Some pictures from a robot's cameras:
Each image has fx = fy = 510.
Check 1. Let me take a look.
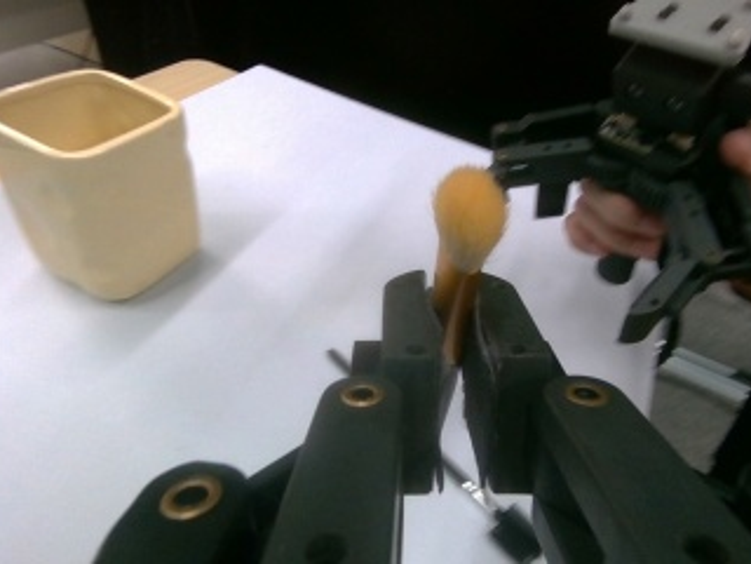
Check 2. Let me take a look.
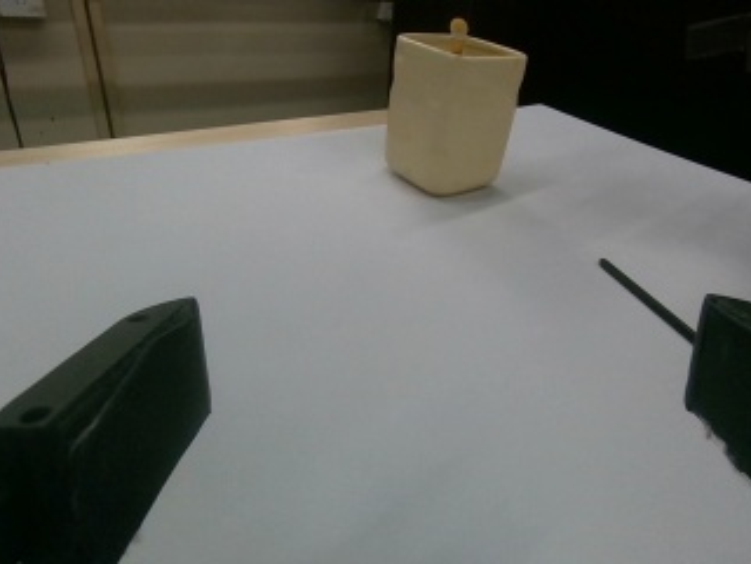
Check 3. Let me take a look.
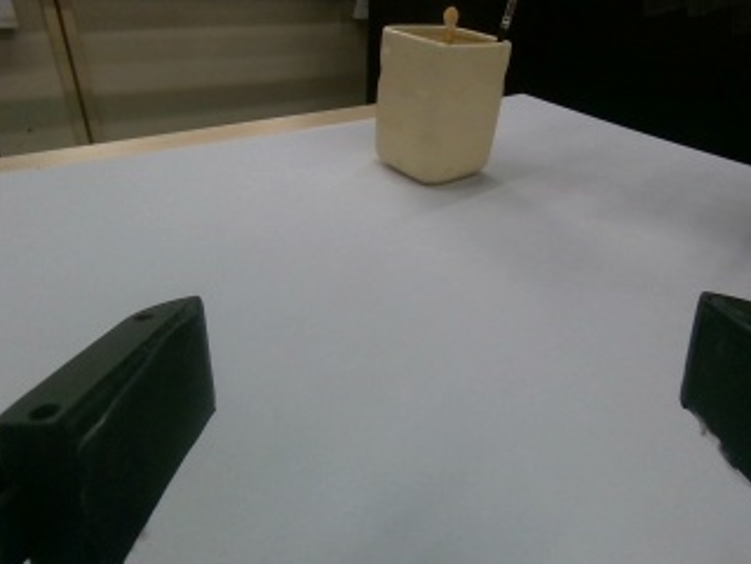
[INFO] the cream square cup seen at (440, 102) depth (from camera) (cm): 38
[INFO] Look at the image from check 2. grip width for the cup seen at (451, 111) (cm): 10
